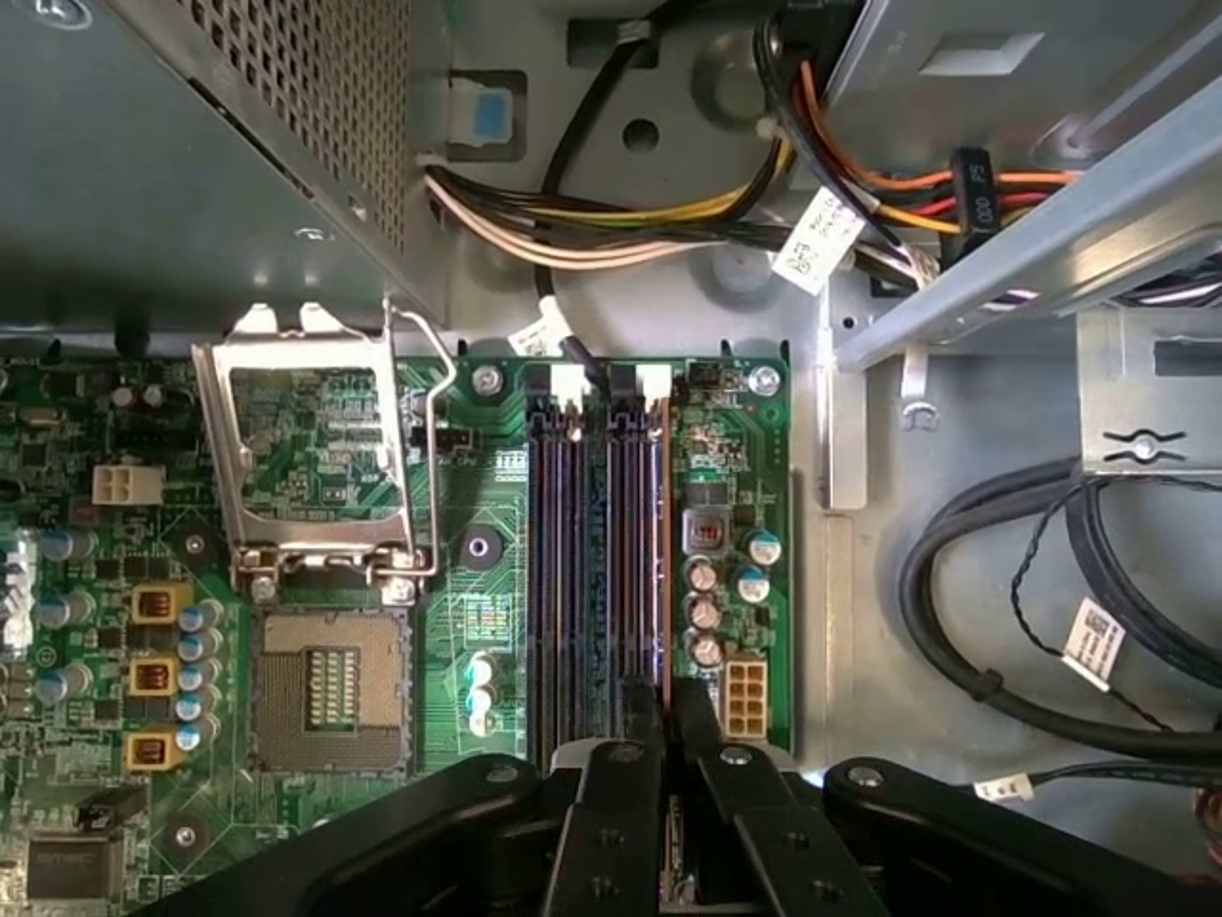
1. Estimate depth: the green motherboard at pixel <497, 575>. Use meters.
About 0.20 meters.
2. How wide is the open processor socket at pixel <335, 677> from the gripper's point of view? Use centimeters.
Approximately 4 centimeters.
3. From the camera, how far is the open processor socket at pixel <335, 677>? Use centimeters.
The depth is 19 centimeters.
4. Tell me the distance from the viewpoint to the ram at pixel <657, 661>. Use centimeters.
Its depth is about 18 centimeters.
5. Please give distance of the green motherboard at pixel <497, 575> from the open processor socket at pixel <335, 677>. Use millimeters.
About 49 millimeters.
